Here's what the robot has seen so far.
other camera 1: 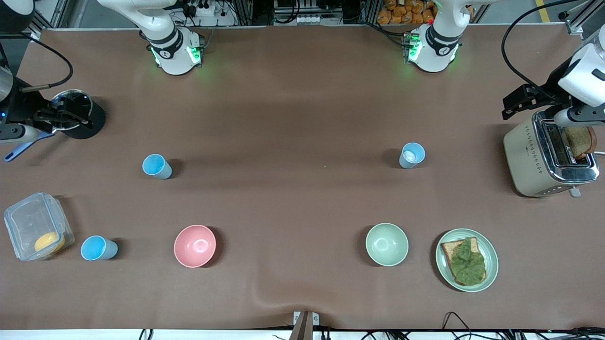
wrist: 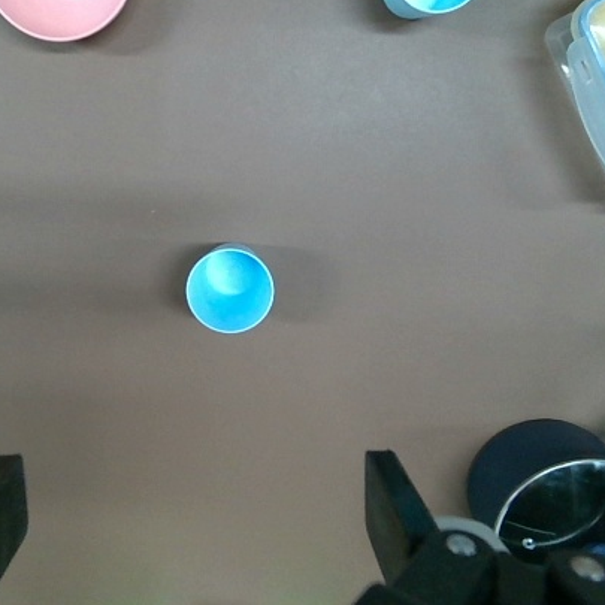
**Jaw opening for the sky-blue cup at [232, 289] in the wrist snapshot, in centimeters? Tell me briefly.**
8.5 cm, roughly.

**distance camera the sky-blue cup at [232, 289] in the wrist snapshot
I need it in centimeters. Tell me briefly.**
59.0 cm, roughly.

